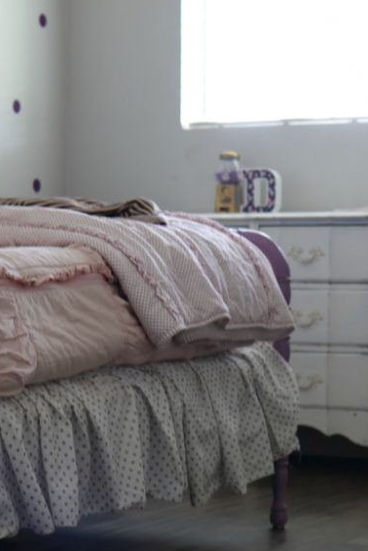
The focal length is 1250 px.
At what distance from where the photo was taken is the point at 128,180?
16.1ft

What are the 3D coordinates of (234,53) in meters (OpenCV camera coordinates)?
(0.19, -0.84, 4.76)

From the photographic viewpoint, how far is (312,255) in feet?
13.3

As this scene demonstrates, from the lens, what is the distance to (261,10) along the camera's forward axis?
4722mm

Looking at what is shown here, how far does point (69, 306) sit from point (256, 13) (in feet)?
8.76

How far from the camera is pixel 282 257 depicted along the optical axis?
3184 mm

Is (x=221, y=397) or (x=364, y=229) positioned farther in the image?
(x=364, y=229)

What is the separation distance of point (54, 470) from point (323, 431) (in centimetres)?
199

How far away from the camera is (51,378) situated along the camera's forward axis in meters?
2.22

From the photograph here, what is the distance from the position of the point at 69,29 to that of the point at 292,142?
1072 mm

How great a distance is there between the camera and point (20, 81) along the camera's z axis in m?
4.72

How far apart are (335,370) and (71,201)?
137cm

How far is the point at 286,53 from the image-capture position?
467cm

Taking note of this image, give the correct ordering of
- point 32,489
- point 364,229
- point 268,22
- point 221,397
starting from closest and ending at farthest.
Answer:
point 32,489
point 221,397
point 364,229
point 268,22

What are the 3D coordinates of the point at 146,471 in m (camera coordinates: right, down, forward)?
(-0.08, 0.39, 2.50)

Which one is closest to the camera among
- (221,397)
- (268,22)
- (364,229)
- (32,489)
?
(32,489)

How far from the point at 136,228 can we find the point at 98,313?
0.35m

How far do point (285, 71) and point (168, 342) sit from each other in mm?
2383

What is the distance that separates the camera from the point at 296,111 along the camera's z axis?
4.64 meters

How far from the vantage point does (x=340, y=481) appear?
13.0 feet

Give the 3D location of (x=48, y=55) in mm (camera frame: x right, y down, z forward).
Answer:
(-530, -859, 4922)

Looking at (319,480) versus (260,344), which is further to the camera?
(319,480)
